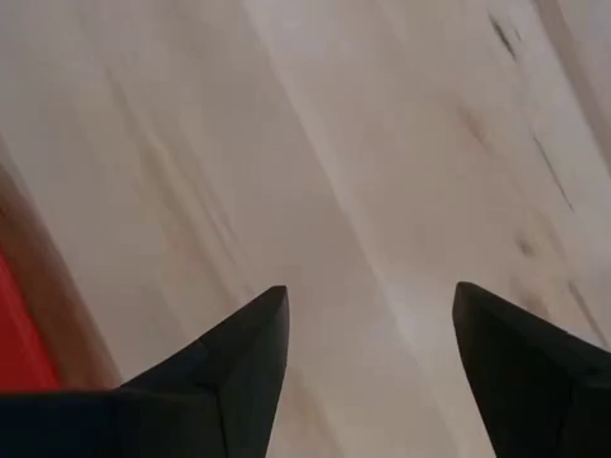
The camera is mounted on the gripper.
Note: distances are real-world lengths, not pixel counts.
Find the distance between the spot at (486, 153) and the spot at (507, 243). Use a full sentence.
The spot at (486, 153) and the spot at (507, 243) are 3.3 cm apart.
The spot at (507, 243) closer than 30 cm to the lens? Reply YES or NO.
YES
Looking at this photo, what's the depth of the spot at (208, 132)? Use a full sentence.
Measured from the camera, the spot at (208, 132) is 17.3 cm away.
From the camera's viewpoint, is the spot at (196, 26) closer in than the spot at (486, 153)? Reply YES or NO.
NO
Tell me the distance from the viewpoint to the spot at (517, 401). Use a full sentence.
The spot at (517, 401) sits 7.2 cm from the camera.
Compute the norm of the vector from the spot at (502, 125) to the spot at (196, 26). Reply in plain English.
Straight-line distance, the spot at (502, 125) to the spot at (196, 26): 12.5 cm.
